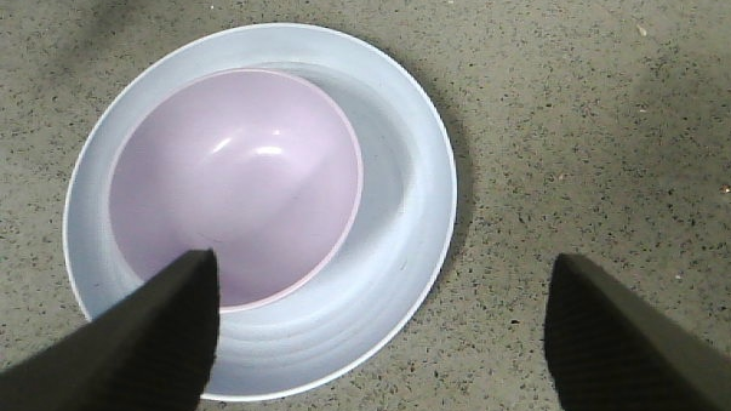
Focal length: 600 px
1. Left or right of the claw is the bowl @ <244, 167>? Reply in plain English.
Aligning the TCP with the bowl @ <244, 167> requires a shift to the left.
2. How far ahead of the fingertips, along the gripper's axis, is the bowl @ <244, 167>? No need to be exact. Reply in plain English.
The remaining forward travel before the fingers are even with the bowl @ <244, 167> is 0.24 m.
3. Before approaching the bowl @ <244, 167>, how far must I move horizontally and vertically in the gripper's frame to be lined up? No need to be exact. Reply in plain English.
To line the gripper up with the bowl @ <244, 167> in its own frame, it should move 0.09 m left and 0.07 m down.
